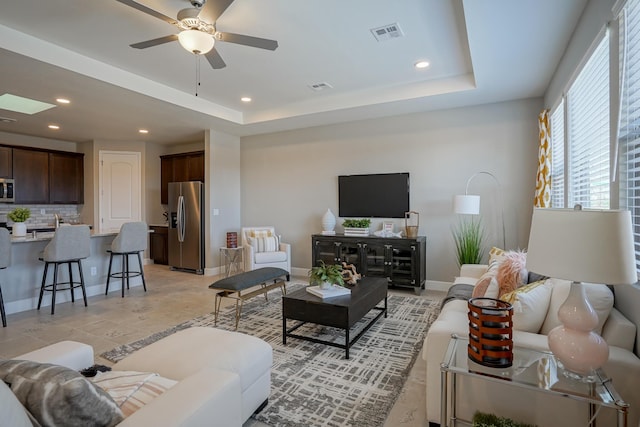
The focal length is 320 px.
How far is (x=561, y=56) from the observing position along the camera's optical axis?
10.1 ft

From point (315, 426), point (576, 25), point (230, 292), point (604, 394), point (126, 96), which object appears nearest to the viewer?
point (604, 394)

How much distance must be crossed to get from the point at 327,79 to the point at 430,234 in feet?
8.84

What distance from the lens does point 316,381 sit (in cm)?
232

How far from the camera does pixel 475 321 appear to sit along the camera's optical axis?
1494 millimetres

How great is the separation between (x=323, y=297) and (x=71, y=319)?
296cm

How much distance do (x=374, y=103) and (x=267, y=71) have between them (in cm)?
154

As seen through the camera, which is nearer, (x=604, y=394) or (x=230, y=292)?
(x=604, y=394)

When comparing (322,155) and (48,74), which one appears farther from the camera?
(322,155)

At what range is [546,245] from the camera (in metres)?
1.30

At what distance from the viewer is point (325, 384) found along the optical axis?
228 cm

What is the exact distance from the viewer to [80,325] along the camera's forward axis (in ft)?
11.3

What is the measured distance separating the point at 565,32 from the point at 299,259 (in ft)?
15.6

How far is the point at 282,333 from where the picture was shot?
3.09m

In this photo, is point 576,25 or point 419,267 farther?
point 419,267

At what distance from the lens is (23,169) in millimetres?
6180

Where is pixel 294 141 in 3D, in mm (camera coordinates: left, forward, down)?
(474, 6008, -1340)

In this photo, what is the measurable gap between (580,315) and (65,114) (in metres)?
6.56

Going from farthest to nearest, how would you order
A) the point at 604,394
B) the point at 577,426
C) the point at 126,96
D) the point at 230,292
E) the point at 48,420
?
the point at 126,96
the point at 230,292
the point at 577,426
the point at 604,394
the point at 48,420

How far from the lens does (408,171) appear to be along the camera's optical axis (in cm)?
503

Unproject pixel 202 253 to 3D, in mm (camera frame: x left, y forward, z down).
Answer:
(2205, 6059, 751)

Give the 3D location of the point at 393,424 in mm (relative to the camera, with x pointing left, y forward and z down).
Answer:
(-429, 1883, 1230)

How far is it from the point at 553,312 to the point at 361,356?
57.8 inches
